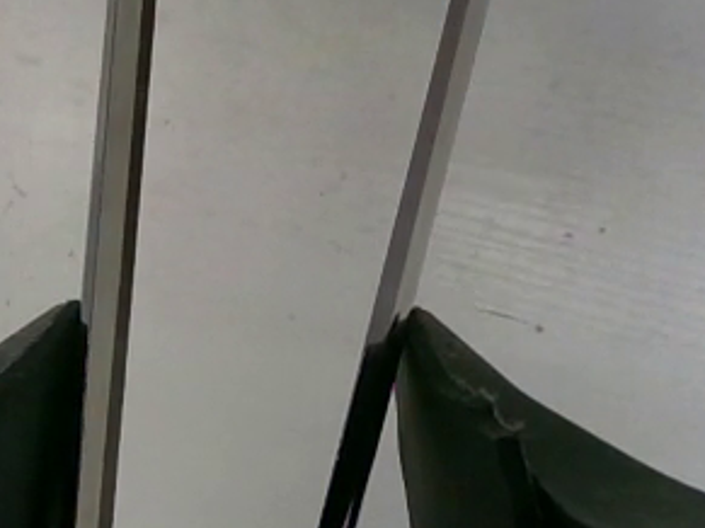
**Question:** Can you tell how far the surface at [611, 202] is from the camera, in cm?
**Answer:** around 31.5 centimetres

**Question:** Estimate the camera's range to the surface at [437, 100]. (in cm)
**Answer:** around 32.0 centimetres

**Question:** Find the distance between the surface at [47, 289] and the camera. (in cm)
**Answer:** around 38.8 centimetres

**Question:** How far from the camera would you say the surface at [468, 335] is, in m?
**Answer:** around 0.343 metres

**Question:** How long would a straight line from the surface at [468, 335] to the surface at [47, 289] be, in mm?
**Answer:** around 175 millimetres

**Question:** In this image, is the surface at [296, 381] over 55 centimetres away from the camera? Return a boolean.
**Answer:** false

